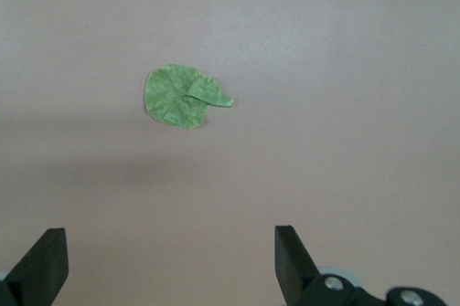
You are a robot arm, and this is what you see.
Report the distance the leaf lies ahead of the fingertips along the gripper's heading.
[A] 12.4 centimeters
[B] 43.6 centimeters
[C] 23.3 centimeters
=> [B]
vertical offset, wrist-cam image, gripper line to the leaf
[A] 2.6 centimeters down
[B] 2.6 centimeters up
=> [B]
